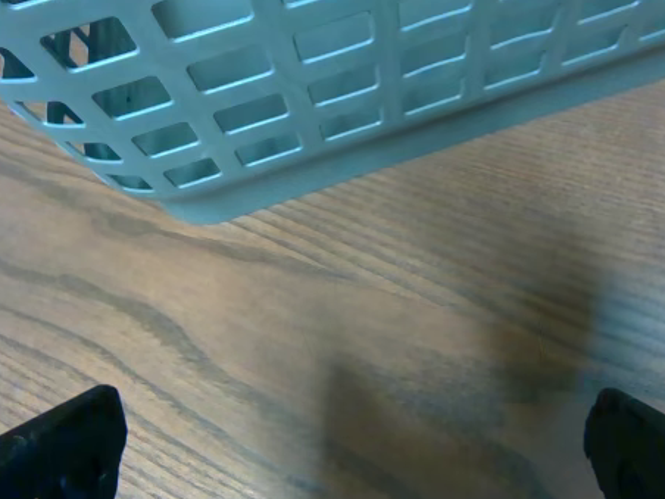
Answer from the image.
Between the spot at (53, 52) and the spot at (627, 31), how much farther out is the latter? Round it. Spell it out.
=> Five centimetres
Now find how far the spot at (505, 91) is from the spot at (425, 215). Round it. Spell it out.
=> Seven centimetres
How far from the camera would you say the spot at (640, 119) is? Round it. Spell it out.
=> Twenty-three centimetres
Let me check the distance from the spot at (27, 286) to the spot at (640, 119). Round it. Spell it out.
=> Thirty-three centimetres
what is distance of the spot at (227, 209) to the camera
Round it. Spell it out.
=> Twenty-four centimetres
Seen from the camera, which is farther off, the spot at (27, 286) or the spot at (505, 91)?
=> The spot at (27, 286)
